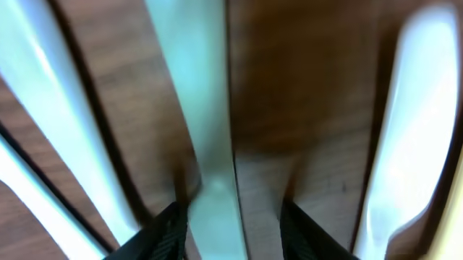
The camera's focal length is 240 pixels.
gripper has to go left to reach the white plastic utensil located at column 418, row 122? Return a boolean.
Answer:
False
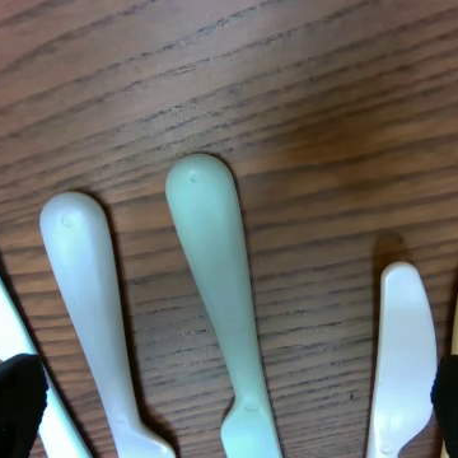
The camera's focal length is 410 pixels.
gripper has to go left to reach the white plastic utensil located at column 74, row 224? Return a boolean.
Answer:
True
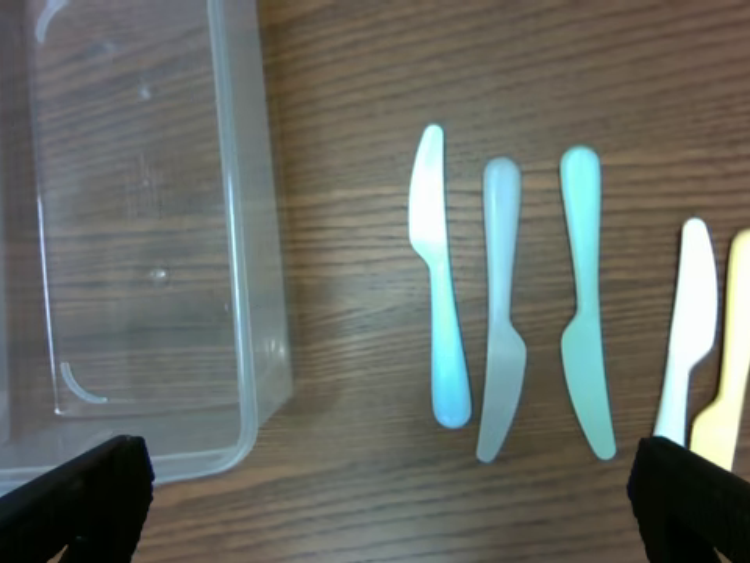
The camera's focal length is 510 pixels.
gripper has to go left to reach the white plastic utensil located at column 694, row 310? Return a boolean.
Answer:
False
